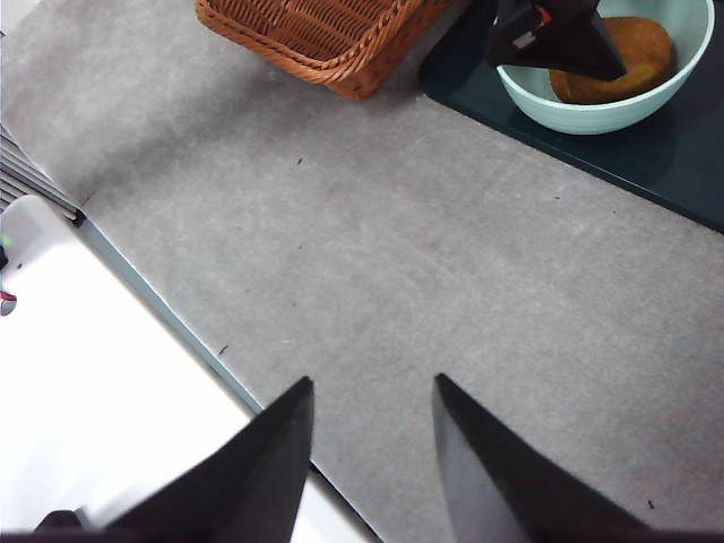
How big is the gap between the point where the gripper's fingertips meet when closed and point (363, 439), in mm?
197

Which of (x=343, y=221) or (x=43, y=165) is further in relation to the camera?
(x=43, y=165)

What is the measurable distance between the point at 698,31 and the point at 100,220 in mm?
458

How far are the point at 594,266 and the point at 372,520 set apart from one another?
7.68 inches

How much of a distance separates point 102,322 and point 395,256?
0.789 ft

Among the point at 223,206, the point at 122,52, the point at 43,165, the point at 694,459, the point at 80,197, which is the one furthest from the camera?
the point at 122,52

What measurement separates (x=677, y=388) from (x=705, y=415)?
0.057ft

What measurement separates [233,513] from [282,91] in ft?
1.371

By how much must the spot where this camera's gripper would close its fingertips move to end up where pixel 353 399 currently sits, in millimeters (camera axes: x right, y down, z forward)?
(-12, 51, 194)

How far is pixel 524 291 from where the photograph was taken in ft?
1.018

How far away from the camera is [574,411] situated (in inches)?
10.93

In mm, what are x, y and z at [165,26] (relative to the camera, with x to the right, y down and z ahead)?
(-211, -250, 527)

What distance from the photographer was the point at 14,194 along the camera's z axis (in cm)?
50.3

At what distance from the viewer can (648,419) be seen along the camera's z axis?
265 millimetres

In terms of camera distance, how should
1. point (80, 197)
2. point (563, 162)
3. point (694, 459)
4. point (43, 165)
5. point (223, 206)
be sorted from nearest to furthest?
point (694, 459) → point (563, 162) → point (223, 206) → point (80, 197) → point (43, 165)

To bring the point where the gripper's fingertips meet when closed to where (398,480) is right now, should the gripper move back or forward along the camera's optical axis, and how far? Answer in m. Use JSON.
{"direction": "forward", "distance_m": 0.169}

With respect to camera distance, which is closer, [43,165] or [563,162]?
[563,162]

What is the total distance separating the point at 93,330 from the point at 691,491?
40.9 cm

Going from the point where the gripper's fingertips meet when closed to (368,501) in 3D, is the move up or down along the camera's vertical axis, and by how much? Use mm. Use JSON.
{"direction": "down", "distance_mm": 103}

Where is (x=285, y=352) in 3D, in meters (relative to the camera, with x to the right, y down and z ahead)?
(-0.058, 0.056, 0.344)

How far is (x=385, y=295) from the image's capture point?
1.105 feet

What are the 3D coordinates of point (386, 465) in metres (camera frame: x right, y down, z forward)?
(0.009, 0.114, 0.297)

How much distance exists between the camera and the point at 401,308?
0.330 meters

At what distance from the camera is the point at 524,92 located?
0.961 ft

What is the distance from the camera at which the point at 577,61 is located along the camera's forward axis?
0.953 ft

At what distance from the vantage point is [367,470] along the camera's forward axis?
0.982 ft

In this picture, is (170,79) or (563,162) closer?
(563,162)
